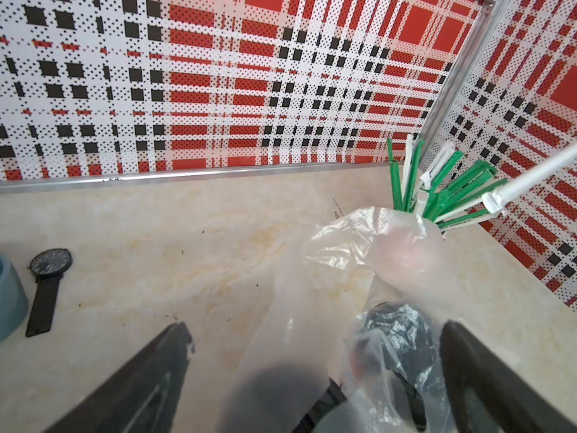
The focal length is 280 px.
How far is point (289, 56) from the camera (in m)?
0.575
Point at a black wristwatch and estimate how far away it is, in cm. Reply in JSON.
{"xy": [51, 262], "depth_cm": 36.6}
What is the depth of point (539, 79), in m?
0.631
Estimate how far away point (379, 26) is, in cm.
61.6
